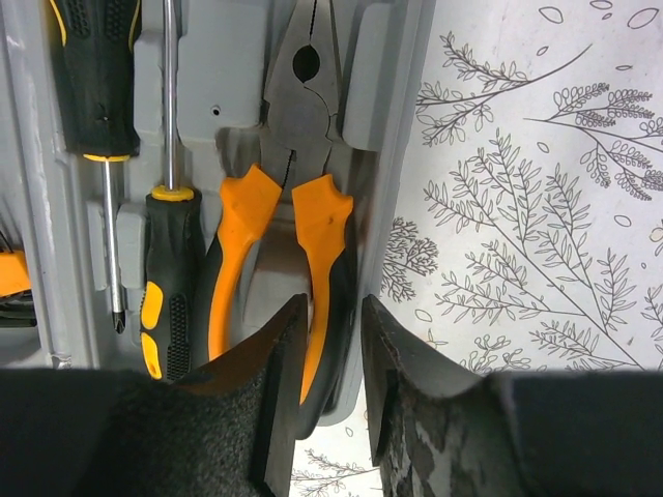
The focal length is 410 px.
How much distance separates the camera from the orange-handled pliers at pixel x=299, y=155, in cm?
14.5 cm.

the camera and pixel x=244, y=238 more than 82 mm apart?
Yes.

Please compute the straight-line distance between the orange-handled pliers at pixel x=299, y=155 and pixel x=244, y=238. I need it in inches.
1.4 in.

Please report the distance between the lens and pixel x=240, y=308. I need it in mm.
160 mm.

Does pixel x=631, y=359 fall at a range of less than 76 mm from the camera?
No.

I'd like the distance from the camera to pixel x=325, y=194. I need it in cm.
13.9 cm.

